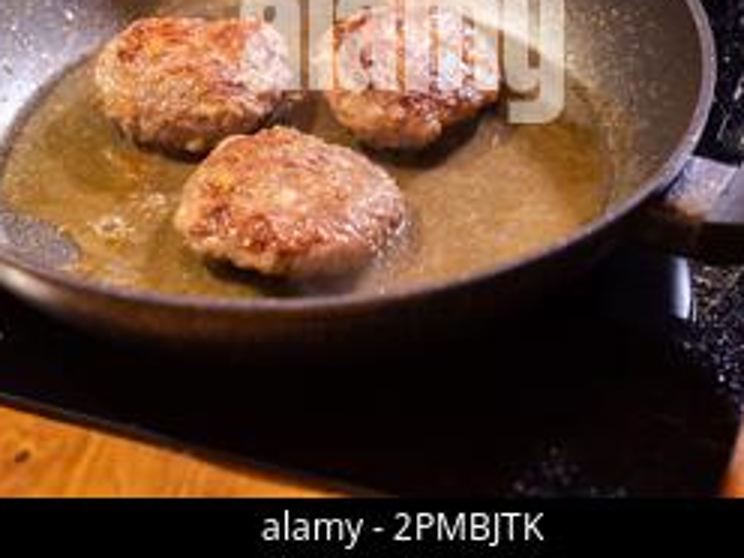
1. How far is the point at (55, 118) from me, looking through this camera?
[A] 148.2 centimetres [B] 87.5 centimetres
B
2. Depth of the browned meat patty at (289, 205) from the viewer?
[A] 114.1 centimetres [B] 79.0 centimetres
B
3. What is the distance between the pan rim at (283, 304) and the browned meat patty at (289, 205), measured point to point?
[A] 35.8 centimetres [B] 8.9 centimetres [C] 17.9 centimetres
B
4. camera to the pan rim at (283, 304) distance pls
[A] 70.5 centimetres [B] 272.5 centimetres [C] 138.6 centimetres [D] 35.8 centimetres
A
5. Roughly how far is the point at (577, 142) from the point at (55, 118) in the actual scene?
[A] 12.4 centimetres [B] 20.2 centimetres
B
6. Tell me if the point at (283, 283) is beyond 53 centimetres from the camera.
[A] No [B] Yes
B
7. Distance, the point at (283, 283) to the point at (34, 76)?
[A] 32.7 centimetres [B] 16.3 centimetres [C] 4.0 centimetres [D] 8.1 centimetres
B
